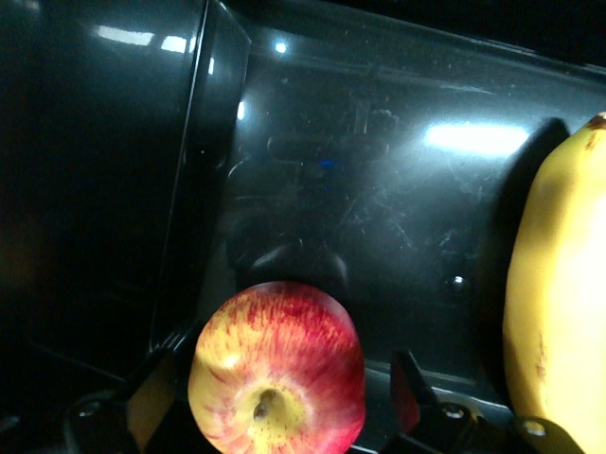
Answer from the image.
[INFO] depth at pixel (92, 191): 18.9 cm
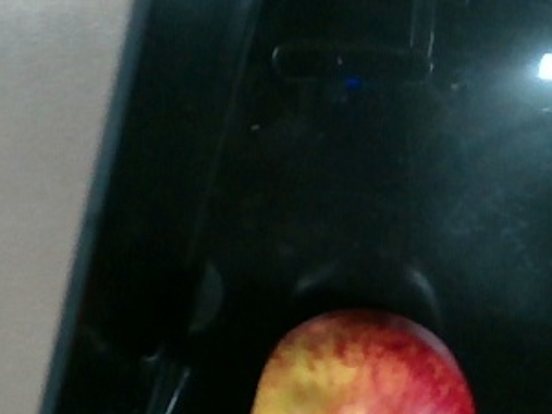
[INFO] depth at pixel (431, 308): 26.2 cm
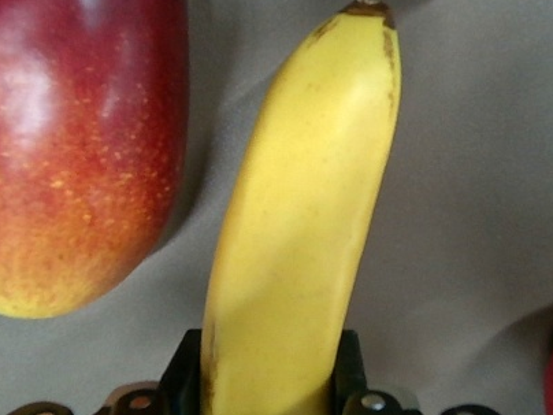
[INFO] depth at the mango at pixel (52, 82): 11.6 cm
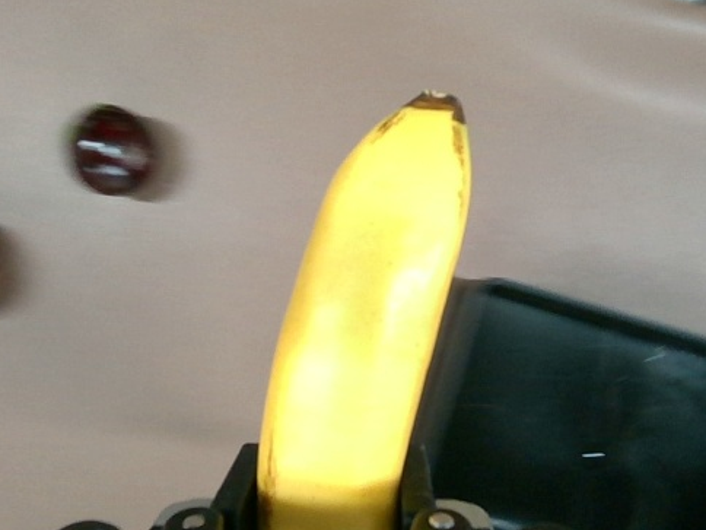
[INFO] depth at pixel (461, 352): 43.7 cm
